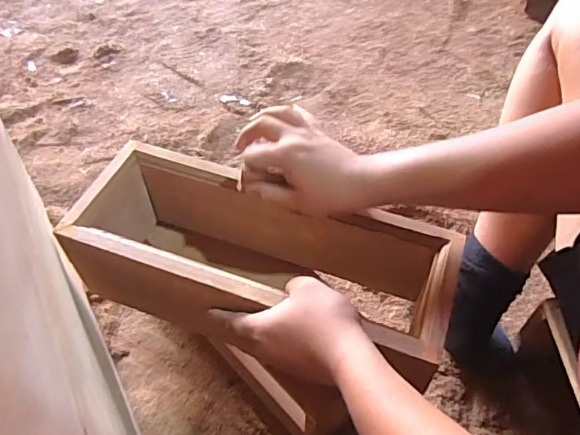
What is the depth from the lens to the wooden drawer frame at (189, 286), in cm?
53.0
